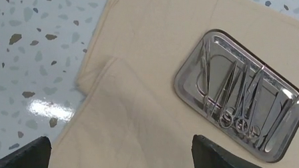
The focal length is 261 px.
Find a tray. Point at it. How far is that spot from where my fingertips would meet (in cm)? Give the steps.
Where the fingertips would meet: at (121, 140), depth ≈ 14.8 cm
Tray: at (238, 96), depth ≈ 48.6 cm
Forward = object depth - fingertip depth = 48.6 - 14.8 = 33.8 cm
Right of the fingertips ≈ 20.1 cm
Down from the fingertips ≈ -2.7 cm
Distance = √(forward² + right² + down²) = √(33.8² + 20.1² + (-2.7)²) = 39.4 cm
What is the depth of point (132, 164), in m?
0.43
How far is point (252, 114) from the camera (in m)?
0.48
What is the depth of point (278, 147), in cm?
47.5
